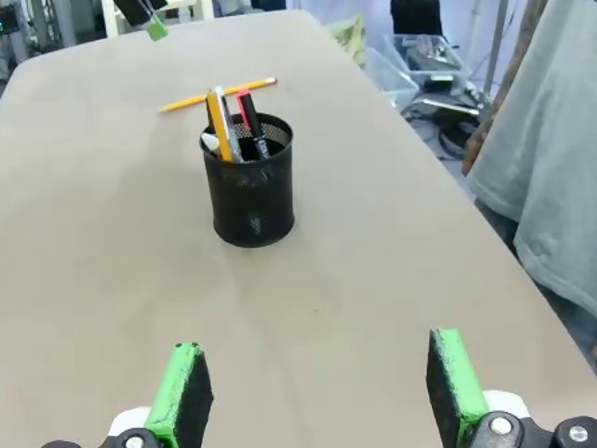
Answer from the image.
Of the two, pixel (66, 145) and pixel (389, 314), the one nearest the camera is pixel (389, 314).
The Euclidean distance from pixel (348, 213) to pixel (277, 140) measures 11.0 cm.
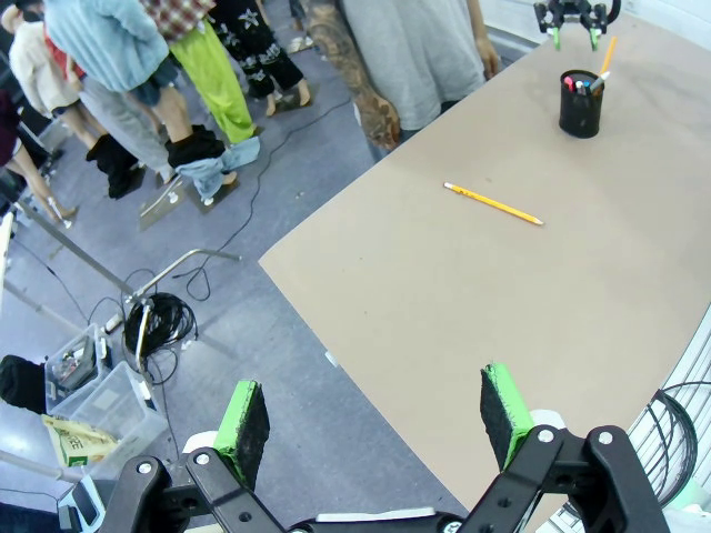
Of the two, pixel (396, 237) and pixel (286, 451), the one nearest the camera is pixel (396, 237).
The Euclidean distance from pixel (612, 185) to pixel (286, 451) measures 134.6 cm.
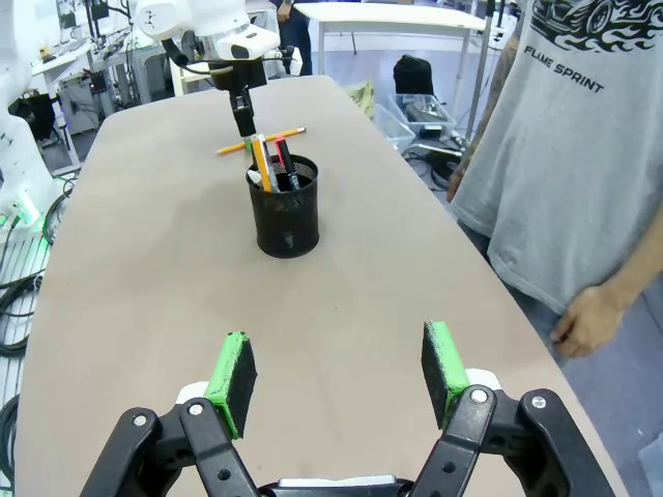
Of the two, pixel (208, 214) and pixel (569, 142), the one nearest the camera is pixel (569, 142).
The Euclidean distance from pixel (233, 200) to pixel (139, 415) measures 46.7 cm.
